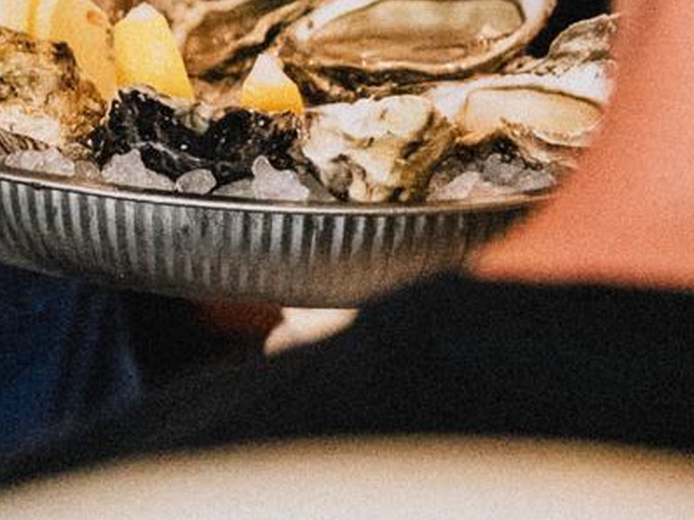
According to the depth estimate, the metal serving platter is 140 cm from the camera.
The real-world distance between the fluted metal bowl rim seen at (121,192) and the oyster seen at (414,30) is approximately 24 cm.
